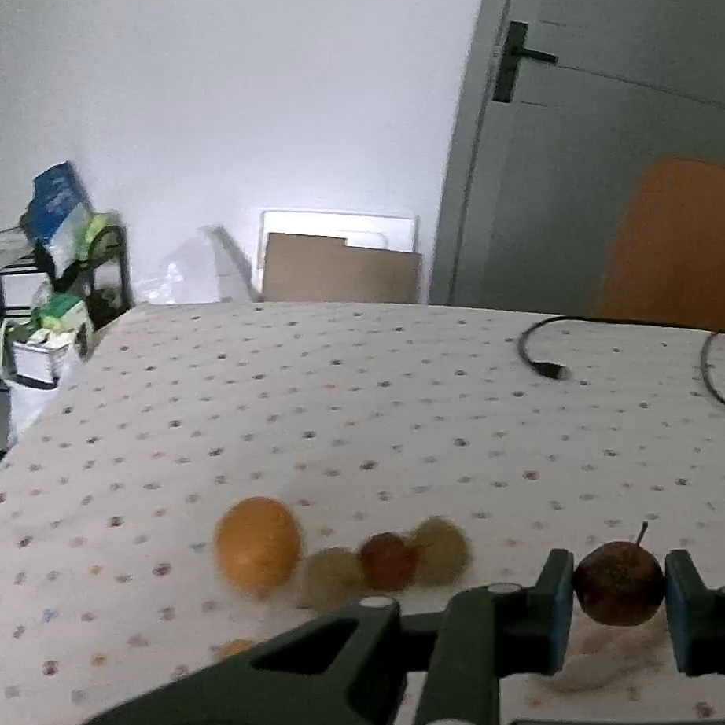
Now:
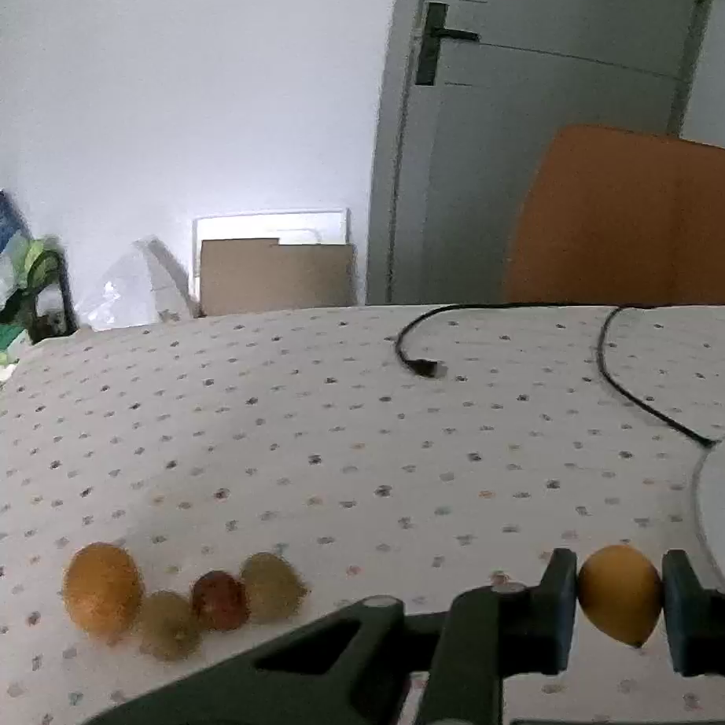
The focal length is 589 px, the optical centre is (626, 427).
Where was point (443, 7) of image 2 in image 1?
[523, 27]
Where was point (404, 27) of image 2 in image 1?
[485, 43]
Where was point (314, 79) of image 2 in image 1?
[393, 85]
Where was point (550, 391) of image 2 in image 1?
[665, 402]
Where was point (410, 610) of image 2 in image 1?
hidden
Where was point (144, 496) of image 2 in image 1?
[283, 461]
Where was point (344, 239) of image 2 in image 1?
[411, 247]
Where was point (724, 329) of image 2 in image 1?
out of view
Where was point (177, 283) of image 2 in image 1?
[240, 272]
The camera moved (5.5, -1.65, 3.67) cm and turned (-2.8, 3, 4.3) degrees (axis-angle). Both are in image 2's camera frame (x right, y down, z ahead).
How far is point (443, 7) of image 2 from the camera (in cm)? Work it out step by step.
In image 1: (523, 27)
Lens distortion: too large to triangulate
Estimated depth ≈ 116.8 cm
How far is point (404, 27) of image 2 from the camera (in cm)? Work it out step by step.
In image 1: (485, 43)
Lens distortion: too large to triangulate
Estimated depth ≈ 115.9 cm
